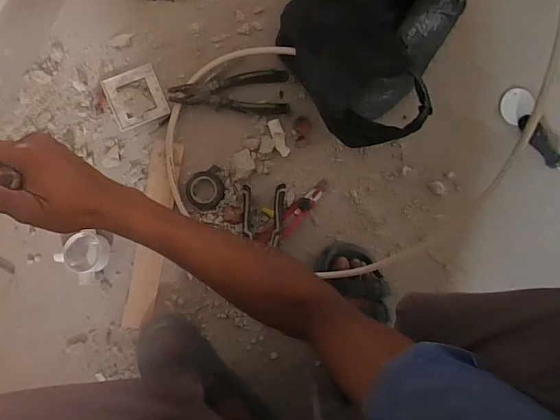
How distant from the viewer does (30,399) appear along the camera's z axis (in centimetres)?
32.0

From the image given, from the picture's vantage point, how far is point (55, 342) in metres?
0.640

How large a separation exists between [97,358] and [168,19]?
57.3cm

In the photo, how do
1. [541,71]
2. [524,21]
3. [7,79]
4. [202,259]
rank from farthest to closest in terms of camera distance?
[7,79] > [524,21] > [541,71] > [202,259]

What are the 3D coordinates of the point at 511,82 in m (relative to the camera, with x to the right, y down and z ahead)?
(0.334, -0.183, 0.557)

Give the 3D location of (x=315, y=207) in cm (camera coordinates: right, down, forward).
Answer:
(6.0, -0.4, 65.4)

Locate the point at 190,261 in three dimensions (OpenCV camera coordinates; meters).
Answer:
(-0.091, 0.052, 0.392)

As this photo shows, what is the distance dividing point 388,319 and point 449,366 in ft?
1.056

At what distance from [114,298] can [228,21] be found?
496 millimetres

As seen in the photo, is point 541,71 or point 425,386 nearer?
point 425,386

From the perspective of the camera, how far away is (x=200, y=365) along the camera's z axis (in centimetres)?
64.7

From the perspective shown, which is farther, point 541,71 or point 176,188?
point 176,188

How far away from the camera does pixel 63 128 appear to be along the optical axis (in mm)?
629

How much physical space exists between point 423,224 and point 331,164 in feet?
0.611

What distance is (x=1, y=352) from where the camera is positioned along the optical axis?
24.63 inches

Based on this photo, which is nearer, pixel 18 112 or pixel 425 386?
pixel 425 386

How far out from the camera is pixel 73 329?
0.644 metres

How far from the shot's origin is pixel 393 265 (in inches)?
26.10

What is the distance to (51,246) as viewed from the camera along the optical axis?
636 millimetres

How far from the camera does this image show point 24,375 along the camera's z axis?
631mm

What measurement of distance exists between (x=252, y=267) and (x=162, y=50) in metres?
0.431

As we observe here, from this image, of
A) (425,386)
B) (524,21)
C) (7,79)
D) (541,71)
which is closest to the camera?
(425,386)

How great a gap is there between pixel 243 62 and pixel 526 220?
2.024ft
